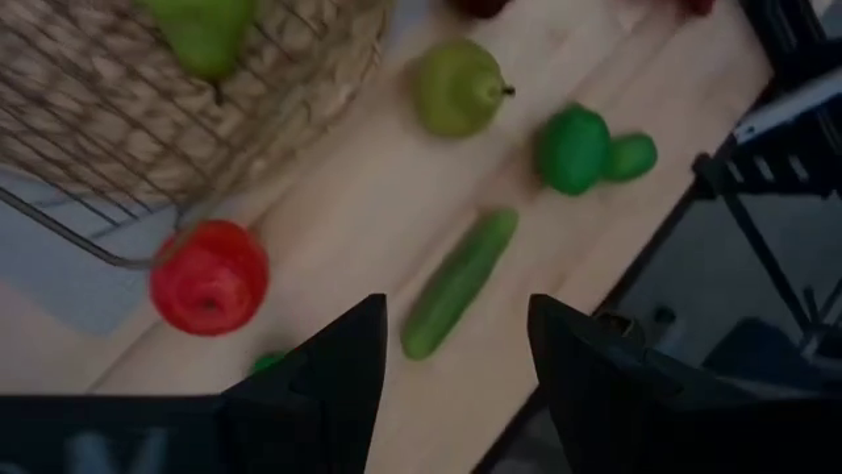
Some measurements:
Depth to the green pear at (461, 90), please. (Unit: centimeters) 33.3 cm
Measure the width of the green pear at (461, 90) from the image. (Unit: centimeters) 7.9 cm
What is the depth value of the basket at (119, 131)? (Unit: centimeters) 30.5 cm
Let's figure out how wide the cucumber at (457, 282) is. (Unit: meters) 0.044 m
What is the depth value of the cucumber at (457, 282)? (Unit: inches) 15.5 in
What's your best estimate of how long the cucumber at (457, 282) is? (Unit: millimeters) 167 mm
